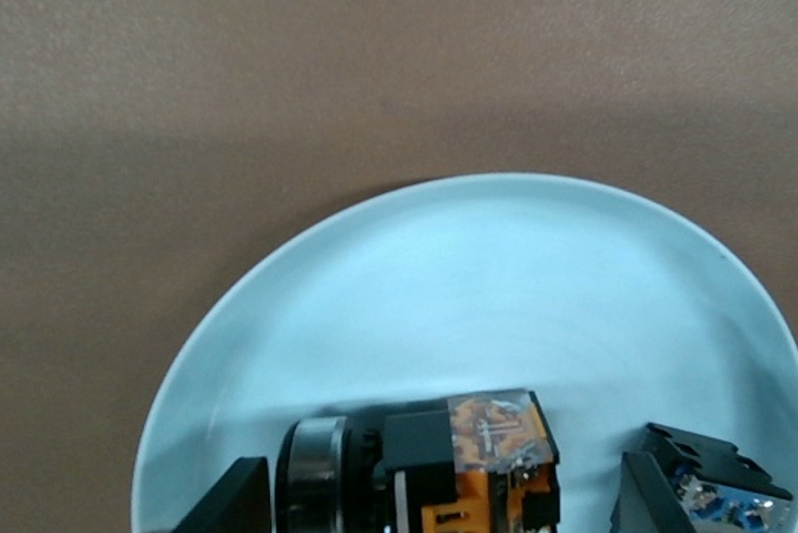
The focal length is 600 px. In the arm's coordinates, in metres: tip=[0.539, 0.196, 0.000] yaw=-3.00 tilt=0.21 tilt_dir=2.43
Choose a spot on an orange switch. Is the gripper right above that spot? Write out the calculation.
Orange switch: pixel (427, 481)
Where the gripper would land: (449, 466)
Offset right in the picture ≈ -0.006 m
Offset up in the picture ≈ 0.012 m (measured in the arm's xy plane; from this camera angle, the point appears below the landing spot)
Picture right, in the arm's axes = (cos(yaw), sin(yaw)) = (cos(-3.00), sin(-3.00)) = (-0.990, -0.141)
Picture up, in the arm's axes = (-sin(yaw), cos(yaw)) = (0.141, -0.990)
Move = offset right × picture right + offset up × picture up = -0.006 × (-0.990, -0.141) + 0.012 × (0.141, -0.990) = (0.008, -0.011) m
Goal = tip + move = (0.539, 0.196) + (0.008, -0.011) = (0.547, 0.185) m
Distance to move = √(0.008² + (-0.011)²) = 0.014 m
Lined up (within 0.02 m)? 0.014 < 0.02, so yes
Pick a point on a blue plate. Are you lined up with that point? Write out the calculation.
Blue plate: pixel (482, 283)
Where the gripper would land: (449, 466)
Offset right in the picture ≈ 0.012 m
Offset up in the picture ≈ 0.049 m
Picture right, in the arm's axes = (cos(yaw), sin(yaw)) = (cos(-3.00), sin(-3.00)) = (-0.990, -0.141)
Picture up, in the arm's axes = (-sin(yaw), cos(yaw)) = (0.141, -0.990)
Move = offset right × picture right + offset up × picture up = 0.012 × (-0.990, -0.141) + 0.049 × (0.141, -0.990) = (-0.005, -0.050) m
Goal = tip + move = (0.539, 0.196) + (-0.005, -0.050) = (0.534, 0.146) m
Distance to move = √((-0.005)² + (-0.050)²) = 0.050 m
Lined up (within 0.02 m)? 0.050 ≥ 0.02, so no
